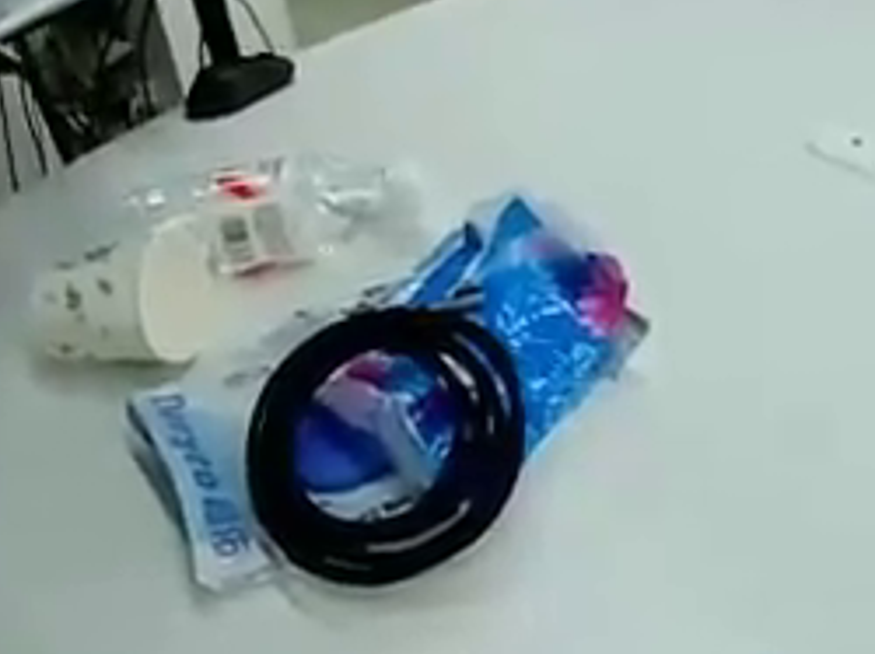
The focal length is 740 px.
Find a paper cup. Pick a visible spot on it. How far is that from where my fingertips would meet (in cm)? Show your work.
Where the fingertips would meet: pixel (424, 635), depth ≈ 12.8 cm
Paper cup: pixel (138, 302), depth ≈ 33.8 cm
Forward = object depth − fingertip depth = 33.8 − 12.8 = 21.0 cm
Right of the fingertips ≈ -11.7 cm
Down from the fingertips ≈ -7.0 cm
Straight-line distance = √(forward² + right² + down²) = √(21.0² + (-11.7)² + (-7.0)²) = 25.0 cm
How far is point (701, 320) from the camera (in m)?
0.34
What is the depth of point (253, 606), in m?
0.27
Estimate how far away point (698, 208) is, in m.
0.41
